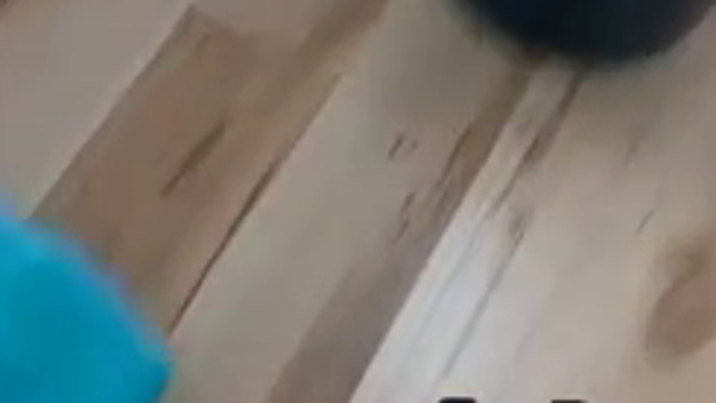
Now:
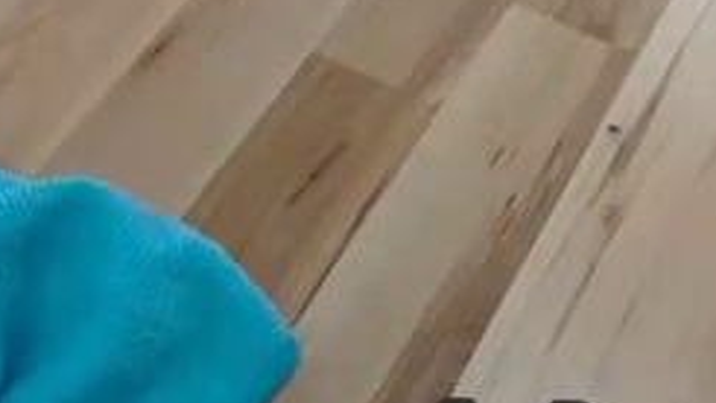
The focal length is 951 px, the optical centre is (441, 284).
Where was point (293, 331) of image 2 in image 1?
[166, 344]
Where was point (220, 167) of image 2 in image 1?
[83, 144]
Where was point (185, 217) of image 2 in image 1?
[39, 210]
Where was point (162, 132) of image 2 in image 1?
[14, 98]
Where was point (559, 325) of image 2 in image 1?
[459, 341]
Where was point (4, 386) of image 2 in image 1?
out of view
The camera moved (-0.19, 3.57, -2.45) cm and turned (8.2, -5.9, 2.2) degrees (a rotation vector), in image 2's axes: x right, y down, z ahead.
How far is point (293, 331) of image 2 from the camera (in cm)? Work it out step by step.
Same point in image 1: (166, 344)
Lens distortion: small
Corrected for the turn = (166, 344) rotated by (-8.2, 5.9, -2.2) degrees = (270, 488)
Disparity in y = 488 - 331 = 157 px
Pixels from centre = 488 - 284 = 204 px
Depth = (focal length · move down - pixels from centre · move ahead) / disparity = (951 · 3.57 - 204 · (-2.45)) / 157 = (3395.07 - (-499.8)) / 157 = 3894.87 / 157 = 24.8 cm
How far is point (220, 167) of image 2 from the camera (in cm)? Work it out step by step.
Same point in image 1: (83, 144)
Lens distortion: small
Corrected for the turn = (83, 144) rotated by (-8.2, 5.9, -2.2) degrees = (192, 295)
Disparity in y = 295 - 167 = 128 px
Pixels from centre = 295 - 284 = 11 px
Depth = (focal length · move down - pixels from centre · move ahead) / disparity = (951 · 3.57 - 11 · (-2.45)) / 128 = (3395.07 - (-26.95)) / 128 = 3422.02 / 128 = 26.7 cm
